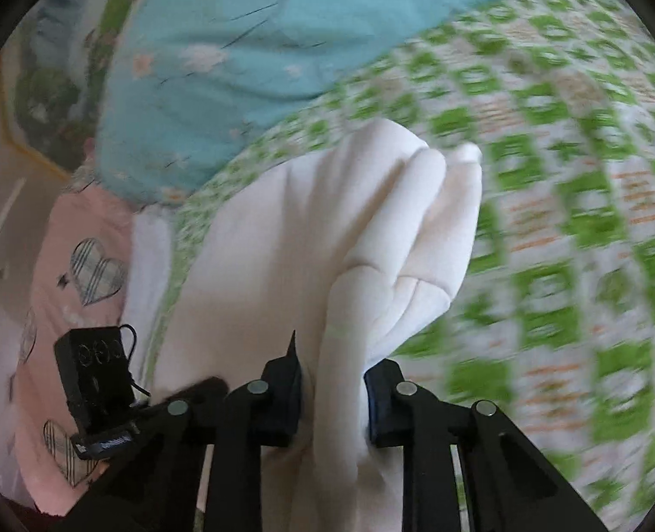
Is it pixel x=546, y=222 or pixel x=511, y=150 that's closer to the camera? -> pixel x=546, y=222
Work out how far pixel x=347, y=445 is from the camera's viewpoint. Use inches. Number only. -> 2.8
What's the z-distance of pixel x=389, y=420 from the camera? Use inches. Number only. -> 2.7
Let me know the depth of pixel x=107, y=322. Use inches. Number only. -> 22.9
Next, the distance between pixel x=347, y=445 and pixel x=511, y=150. Use inches. Number only. -> 7.3
